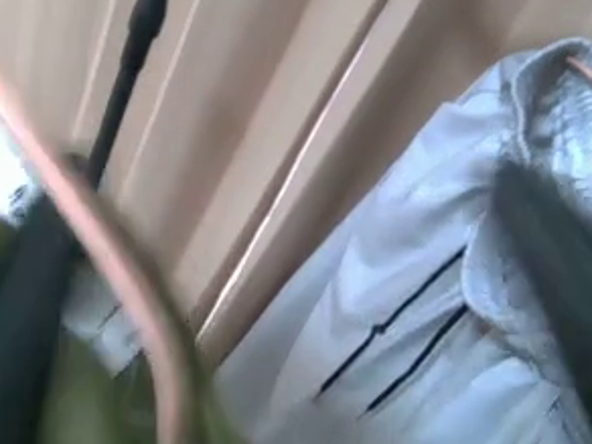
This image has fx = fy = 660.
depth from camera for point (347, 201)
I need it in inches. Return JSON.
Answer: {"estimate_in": 32.6}
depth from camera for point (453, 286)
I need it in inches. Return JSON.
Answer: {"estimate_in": 19.3}
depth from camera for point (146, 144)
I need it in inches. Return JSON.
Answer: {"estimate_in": 40.8}
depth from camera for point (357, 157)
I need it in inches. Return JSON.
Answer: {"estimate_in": 30.5}
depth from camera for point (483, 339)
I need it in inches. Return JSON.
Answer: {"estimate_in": 17.1}
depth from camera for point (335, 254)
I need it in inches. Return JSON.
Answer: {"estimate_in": 32.8}
